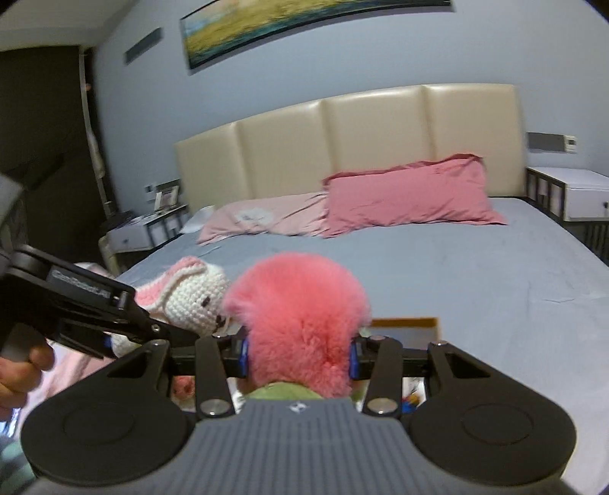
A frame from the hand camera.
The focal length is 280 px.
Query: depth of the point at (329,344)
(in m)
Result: 0.109 m.
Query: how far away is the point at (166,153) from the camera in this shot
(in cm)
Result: I'd estimate 161.3 cm.
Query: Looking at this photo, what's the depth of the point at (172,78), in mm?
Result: That's 1383 mm.
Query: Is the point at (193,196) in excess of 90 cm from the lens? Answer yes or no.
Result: Yes
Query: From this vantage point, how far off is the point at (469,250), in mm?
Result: I'd say 686 mm.
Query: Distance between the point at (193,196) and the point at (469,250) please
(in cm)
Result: The distance is about 144.7 cm.
